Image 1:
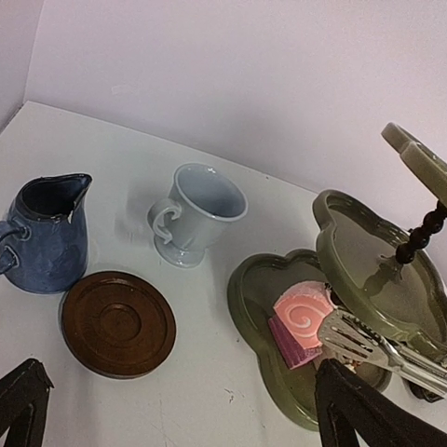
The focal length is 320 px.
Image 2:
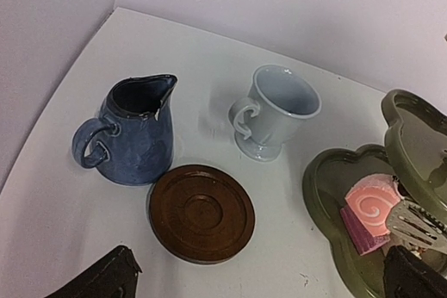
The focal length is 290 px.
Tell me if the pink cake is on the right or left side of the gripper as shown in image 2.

right

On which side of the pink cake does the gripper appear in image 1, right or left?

left

